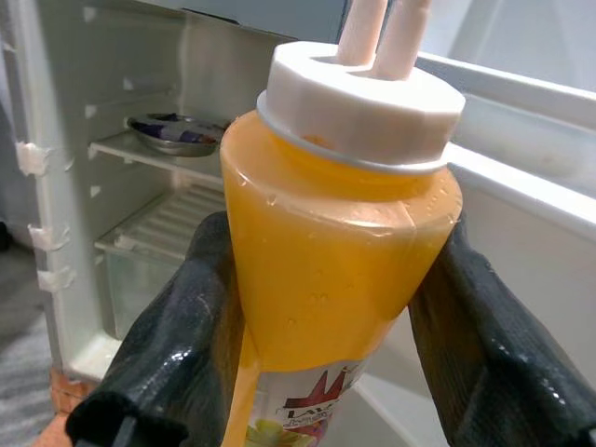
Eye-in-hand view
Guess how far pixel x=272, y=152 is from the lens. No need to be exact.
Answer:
Approximately 61 millimetres.
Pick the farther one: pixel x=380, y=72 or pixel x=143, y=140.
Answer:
Probably pixel x=143, y=140.
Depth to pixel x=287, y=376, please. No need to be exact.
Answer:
It's about 92 millimetres away.
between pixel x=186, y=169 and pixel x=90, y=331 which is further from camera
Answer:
I think pixel x=90, y=331.
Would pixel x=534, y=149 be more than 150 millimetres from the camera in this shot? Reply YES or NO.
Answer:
YES
